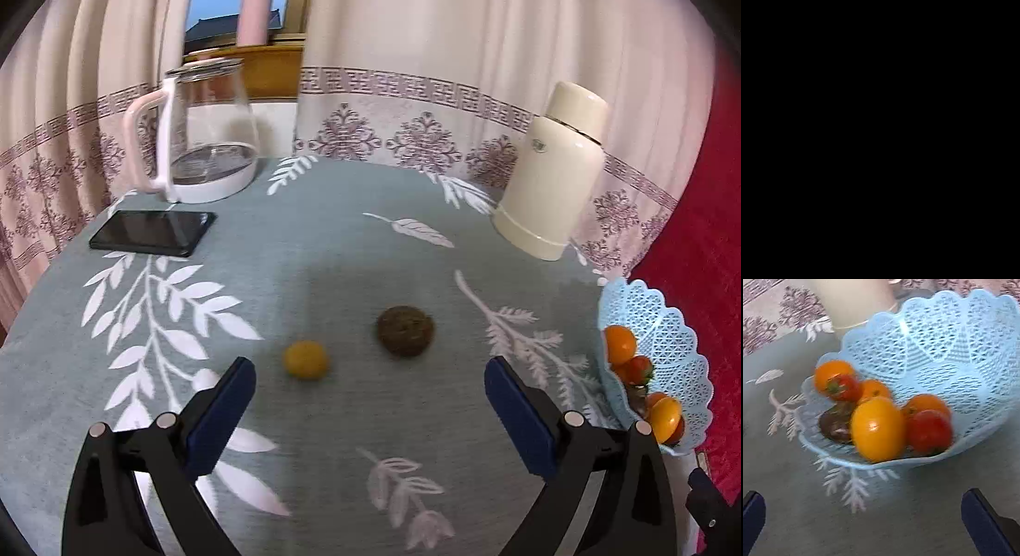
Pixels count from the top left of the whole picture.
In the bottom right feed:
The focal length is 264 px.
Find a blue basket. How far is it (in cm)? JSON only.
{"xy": [951, 364], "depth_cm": 25.6}
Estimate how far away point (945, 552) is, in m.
0.13
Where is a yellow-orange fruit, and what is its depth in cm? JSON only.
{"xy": [878, 430], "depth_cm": 16.3}
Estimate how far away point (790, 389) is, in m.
0.37
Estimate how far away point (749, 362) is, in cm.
57.7
